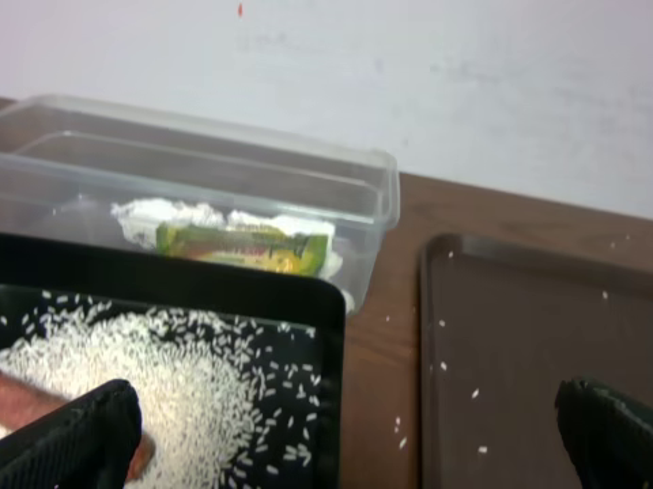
How far does the camera sit from the spot at pixel (214, 417) (mm)? 263 mm
need distance the spot at pixel (286, 366) to the spot at pixel (355, 201)
[mm] 176 mm
From this vantage point, how far off is the yellow-green wrapper (mm)? 316 mm
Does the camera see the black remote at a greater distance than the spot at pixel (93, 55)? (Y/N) No black remote visible
